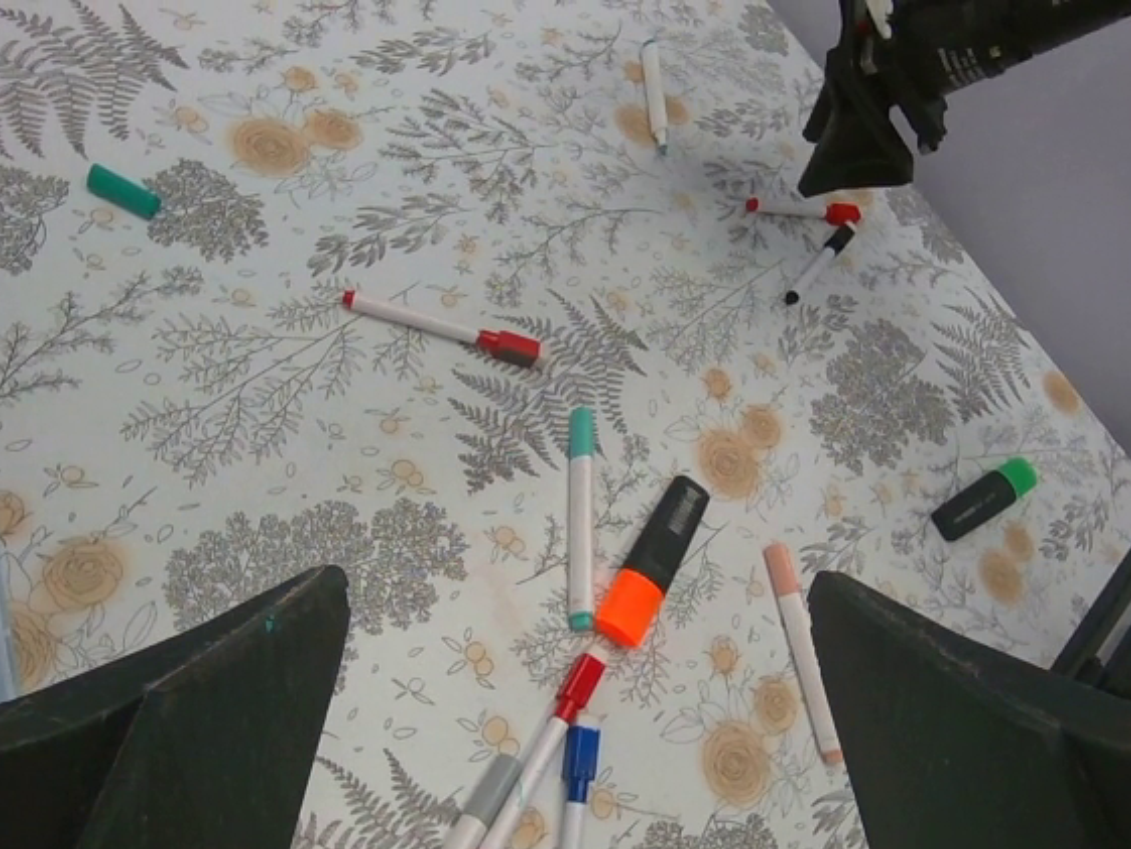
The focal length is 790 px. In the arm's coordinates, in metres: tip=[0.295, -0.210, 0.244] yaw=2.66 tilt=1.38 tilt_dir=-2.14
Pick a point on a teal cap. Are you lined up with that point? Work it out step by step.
Teal cap: pixel (581, 418)
Going straight down, the gripper lands at: (362, 758)
Offset right in the image ~ 0.092 m
Offset up in the image ~ 0.184 m
Image right, in the arm's axes = (cos(yaw), sin(yaw)) = (cos(2.66), sin(2.66)) = (-0.886, 0.463)
Image up, in the arm's axes = (-sin(yaw), cos(yaw)) = (-0.463, -0.886)
Move = offset right * image right + offset up * image up = 0.092 * (-0.886, 0.463) + 0.184 * (-0.463, -0.886) = (-0.167, -0.120) m
New position = tip + move = (0.295, -0.210) + (-0.167, -0.120) = (0.128, -0.330) m
Distance to move = sqrt((-0.167)**2 + (-0.120)**2) = 0.206 m
Lined up (within 0.02 m)? 0.206 >= 0.02, so no
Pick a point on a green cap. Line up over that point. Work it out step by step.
Green cap: pixel (105, 182)
Going straight down, the gripper lands at: (362, 758)
Offset right in the image ~ -0.157 m
Offset up in the image ~ 0.249 m
Image right, in the arm's axes = (cos(yaw), sin(yaw)) = (cos(2.66), sin(2.66)) = (-0.886, 0.463)
Image up, in the arm's axes = (-sin(yaw), cos(yaw)) = (-0.463, -0.886)
Move = offset right * image right + offset up * image up = -0.157 * (-0.886, 0.463) + 0.249 * (-0.463, -0.886) = (0.024, -0.293) m
New position = tip + move = (0.295, -0.210) + (0.024, -0.293) = (0.319, -0.503) m
Distance to move = sqrt(0.024**2 + (-0.293)**2) = 0.294 m
Lined up to begin with (within 0.02 m)? 0.294 >= 0.02, so no
